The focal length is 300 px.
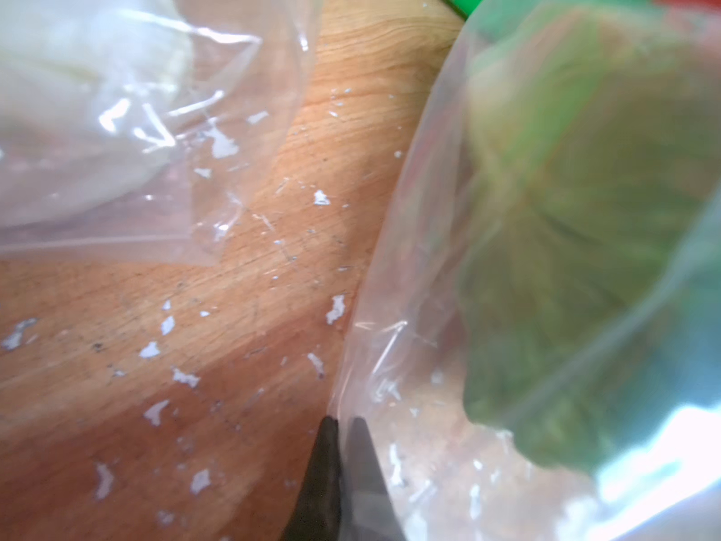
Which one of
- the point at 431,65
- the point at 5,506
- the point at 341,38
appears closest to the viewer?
the point at 5,506

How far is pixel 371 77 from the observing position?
6.28 inches

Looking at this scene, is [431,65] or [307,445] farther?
[431,65]

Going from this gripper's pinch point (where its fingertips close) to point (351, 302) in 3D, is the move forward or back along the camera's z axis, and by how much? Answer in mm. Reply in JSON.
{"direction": "forward", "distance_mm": 23}

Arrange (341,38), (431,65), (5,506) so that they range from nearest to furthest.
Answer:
(5,506) < (341,38) < (431,65)

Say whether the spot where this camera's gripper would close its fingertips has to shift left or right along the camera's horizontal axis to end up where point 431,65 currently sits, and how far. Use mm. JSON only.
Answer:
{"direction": "right", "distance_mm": 46}

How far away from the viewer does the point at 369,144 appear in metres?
0.146

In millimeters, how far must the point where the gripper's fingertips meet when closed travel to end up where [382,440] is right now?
14

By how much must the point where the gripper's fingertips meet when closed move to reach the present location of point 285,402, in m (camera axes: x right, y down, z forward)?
(-0.021, -0.007, 0.004)

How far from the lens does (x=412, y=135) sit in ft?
0.519

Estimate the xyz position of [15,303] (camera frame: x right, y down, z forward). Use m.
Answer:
(-0.096, 0.009, 0.081)

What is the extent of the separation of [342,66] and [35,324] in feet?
0.516

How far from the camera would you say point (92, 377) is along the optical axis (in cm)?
8.3

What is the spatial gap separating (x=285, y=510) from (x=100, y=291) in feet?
0.276

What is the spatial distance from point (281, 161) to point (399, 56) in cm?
10.4

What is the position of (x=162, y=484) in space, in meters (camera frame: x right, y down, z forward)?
(-0.055, 0.056, 0.083)

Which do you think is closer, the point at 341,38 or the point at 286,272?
the point at 286,272

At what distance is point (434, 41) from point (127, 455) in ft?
0.786

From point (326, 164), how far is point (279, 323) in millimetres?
68

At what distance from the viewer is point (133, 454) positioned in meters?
0.083

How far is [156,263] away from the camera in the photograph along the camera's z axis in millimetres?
97

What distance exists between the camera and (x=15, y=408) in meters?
0.076

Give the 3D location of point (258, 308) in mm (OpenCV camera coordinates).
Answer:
(-36, 12, 106)

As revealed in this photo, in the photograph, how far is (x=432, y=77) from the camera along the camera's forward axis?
178mm

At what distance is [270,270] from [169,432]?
2.16 inches

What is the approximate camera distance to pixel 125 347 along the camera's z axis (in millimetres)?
88

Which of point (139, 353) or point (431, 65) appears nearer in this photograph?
point (139, 353)
